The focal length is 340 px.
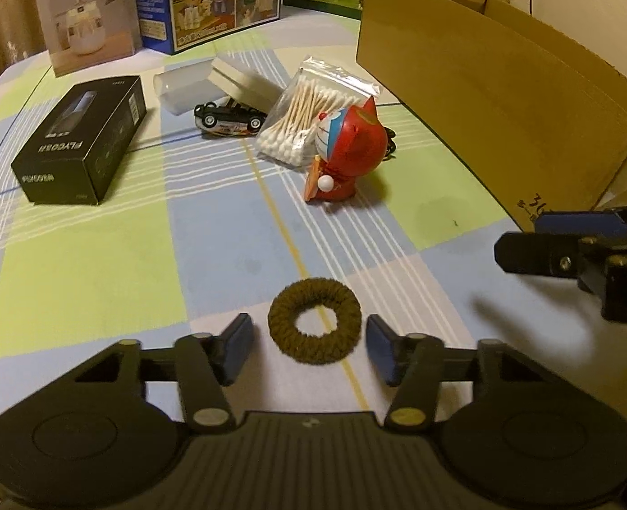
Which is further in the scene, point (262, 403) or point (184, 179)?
point (184, 179)

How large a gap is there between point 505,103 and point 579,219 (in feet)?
0.375

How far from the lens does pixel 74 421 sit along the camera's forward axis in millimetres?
50

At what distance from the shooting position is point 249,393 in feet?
0.491

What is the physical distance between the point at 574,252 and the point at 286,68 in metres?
0.355

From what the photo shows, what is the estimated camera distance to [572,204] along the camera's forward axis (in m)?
0.173

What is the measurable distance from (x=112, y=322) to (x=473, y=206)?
261 mm

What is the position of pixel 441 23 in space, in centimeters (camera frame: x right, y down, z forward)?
(11.0, -19.5, 22.2)

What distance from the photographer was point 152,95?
0.991 ft

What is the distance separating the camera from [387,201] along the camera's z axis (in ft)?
0.769

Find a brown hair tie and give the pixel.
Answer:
(284, 319)

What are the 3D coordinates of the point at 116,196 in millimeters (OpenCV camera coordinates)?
(-146, -42, 217)

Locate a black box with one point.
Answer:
[80,137]

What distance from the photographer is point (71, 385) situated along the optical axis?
6.0 centimetres

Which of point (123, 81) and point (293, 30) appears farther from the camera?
point (293, 30)

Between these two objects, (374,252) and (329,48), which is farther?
(329,48)

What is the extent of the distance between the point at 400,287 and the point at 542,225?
0.090 meters

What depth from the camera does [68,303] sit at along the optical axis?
0.164 meters

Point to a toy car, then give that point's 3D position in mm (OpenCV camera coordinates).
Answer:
[229,119], at (-68, -109, 251)

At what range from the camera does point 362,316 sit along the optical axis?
0.179 metres
